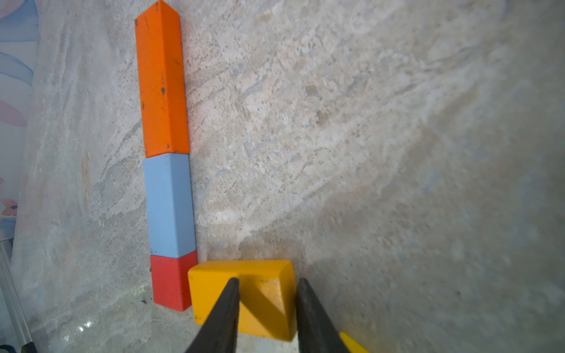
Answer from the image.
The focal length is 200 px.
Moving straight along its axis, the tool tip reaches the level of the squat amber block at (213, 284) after 0.2 inches.
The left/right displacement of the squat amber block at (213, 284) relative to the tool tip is 1.2 inches left.
